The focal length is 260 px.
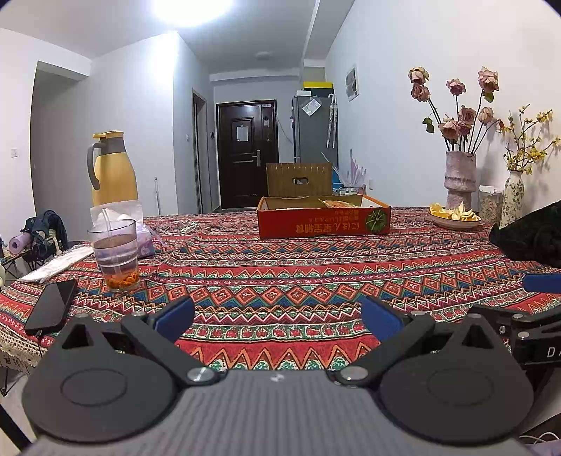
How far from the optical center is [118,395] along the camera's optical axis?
0.043m

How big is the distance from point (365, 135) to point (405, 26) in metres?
1.157

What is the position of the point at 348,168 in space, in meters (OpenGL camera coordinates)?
(0.787, 0.726, -2.813)

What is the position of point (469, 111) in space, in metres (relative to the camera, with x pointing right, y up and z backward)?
(0.624, 0.399, -0.618)

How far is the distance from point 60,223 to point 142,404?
268.8cm

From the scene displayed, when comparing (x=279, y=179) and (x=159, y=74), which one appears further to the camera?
(x=159, y=74)

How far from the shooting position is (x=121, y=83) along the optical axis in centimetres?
246.4

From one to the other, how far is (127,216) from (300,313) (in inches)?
17.72

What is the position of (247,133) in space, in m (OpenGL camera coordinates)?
(-0.601, 1.920, -4.777)

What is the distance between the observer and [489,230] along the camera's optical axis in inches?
23.34

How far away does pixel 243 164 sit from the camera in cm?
492.5

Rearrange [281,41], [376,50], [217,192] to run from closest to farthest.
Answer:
1. [376,50]
2. [281,41]
3. [217,192]

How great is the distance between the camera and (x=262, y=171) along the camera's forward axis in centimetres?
497.1

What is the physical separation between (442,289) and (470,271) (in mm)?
109

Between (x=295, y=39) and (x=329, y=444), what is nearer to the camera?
(x=329, y=444)

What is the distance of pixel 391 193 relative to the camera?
1.737m

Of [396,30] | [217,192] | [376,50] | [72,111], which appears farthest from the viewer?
[217,192]

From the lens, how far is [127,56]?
7.774 ft

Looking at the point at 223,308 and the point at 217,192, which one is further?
the point at 217,192

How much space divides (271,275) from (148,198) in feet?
9.651

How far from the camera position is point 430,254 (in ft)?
1.543

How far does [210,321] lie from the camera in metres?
0.301

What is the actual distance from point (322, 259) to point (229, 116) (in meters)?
4.899
